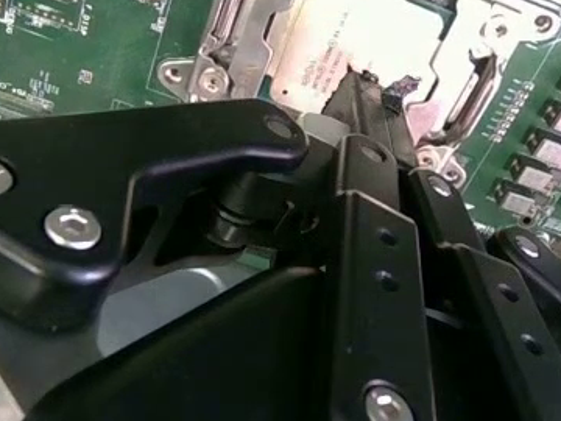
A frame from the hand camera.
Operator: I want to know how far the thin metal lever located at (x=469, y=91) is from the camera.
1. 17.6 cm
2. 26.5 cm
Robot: 1
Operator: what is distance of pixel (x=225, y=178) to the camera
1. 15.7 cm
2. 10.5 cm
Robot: 2
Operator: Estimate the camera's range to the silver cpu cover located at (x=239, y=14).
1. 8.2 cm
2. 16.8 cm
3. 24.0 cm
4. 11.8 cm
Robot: 2
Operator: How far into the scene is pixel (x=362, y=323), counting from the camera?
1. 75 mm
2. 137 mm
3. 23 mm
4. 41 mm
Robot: 1
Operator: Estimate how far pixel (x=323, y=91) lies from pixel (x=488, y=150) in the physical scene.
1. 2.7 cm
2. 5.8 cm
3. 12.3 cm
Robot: 2
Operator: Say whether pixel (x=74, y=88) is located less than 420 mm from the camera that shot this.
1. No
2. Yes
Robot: 2
